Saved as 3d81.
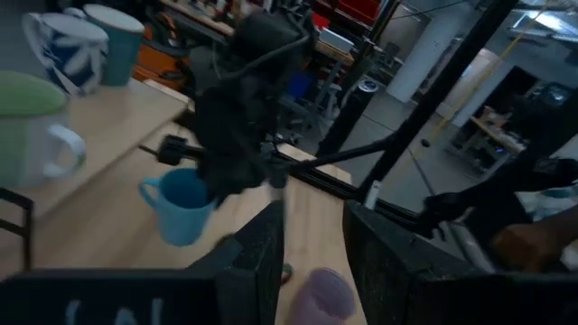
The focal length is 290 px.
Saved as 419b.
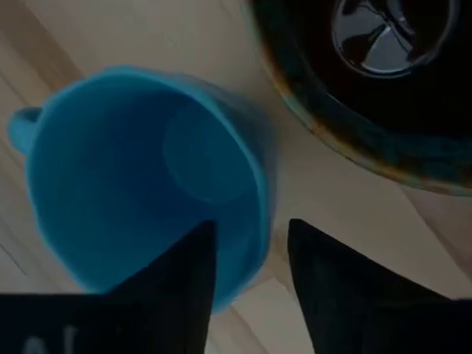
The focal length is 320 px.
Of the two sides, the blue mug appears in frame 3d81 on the left.
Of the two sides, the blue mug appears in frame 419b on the left.
